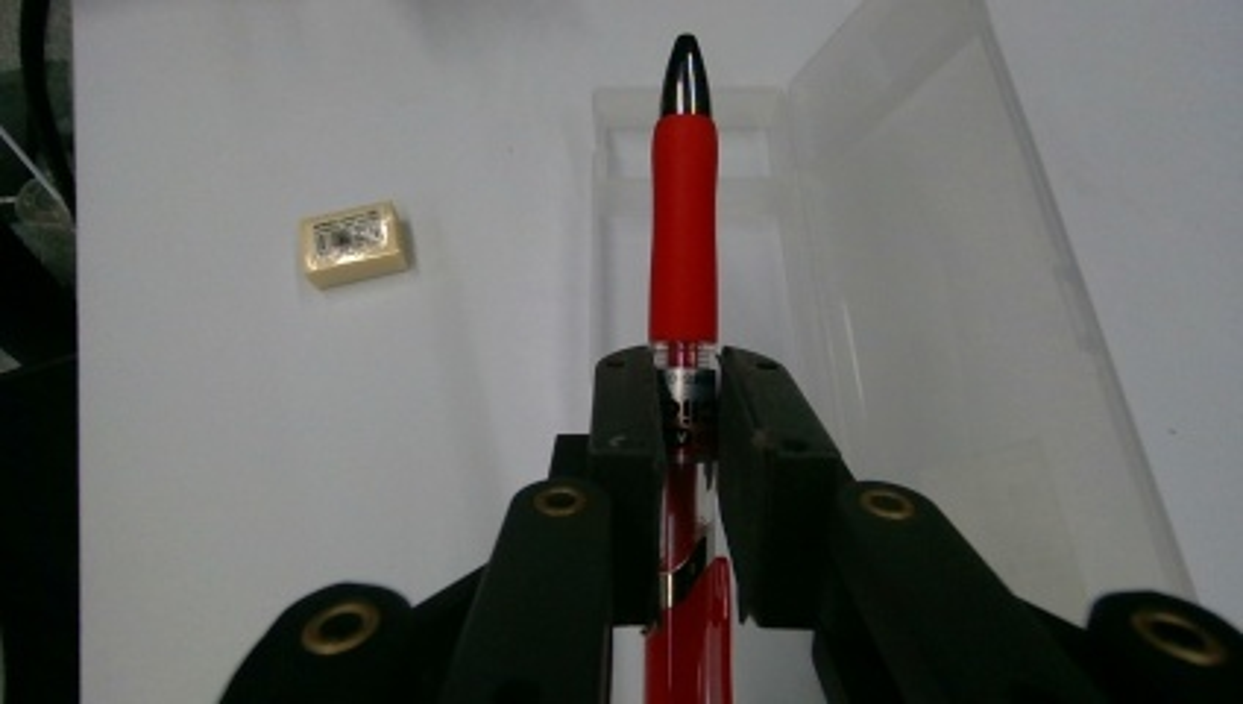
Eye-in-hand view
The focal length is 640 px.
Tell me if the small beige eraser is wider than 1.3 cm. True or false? True
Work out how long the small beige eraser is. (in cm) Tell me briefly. My estimate is 3.3 cm.
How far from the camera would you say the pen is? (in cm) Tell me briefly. Depth: 8.7 cm.
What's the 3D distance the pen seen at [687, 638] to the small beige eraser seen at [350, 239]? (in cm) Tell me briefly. Around 18.2 cm.
